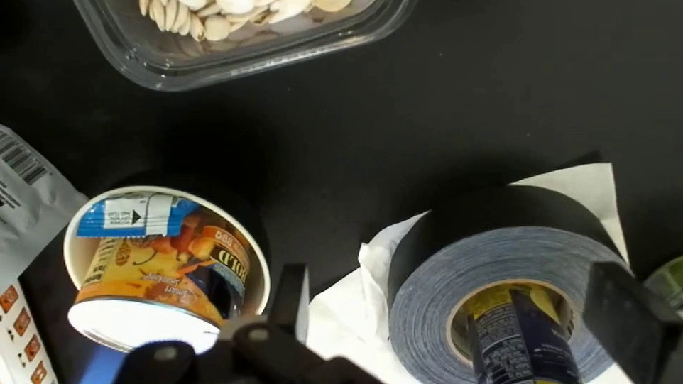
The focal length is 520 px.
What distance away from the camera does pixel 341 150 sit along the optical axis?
32.1 centimetres

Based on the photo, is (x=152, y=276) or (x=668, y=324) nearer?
(x=668, y=324)

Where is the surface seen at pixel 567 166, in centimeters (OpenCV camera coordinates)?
(13.7, -1.5, 31.5)

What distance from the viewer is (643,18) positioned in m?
0.269

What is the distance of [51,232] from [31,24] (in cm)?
11.9

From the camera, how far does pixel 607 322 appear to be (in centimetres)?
14.5

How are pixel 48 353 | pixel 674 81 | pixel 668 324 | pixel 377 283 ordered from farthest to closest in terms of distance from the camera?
pixel 48 353 → pixel 377 283 → pixel 674 81 → pixel 668 324

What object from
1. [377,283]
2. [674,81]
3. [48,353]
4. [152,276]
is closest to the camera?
[152,276]

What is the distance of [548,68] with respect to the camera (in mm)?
285

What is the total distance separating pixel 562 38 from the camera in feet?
0.909

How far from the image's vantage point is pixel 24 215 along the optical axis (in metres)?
0.308

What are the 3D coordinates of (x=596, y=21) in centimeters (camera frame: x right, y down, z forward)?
(13.2, -8.8, 27.1)

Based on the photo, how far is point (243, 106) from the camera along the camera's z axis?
311mm

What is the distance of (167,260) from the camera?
0.256 m

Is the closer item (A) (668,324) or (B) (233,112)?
(A) (668,324)

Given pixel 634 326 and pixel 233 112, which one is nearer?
pixel 634 326

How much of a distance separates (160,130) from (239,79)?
0.205 feet

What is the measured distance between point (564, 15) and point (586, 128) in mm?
68

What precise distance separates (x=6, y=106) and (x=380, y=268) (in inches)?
10.05

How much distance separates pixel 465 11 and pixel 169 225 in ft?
0.615

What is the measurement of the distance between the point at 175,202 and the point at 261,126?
75mm

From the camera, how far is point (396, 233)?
0.345m

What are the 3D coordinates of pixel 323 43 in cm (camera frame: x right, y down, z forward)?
(-0.8, -6.2, 22.3)
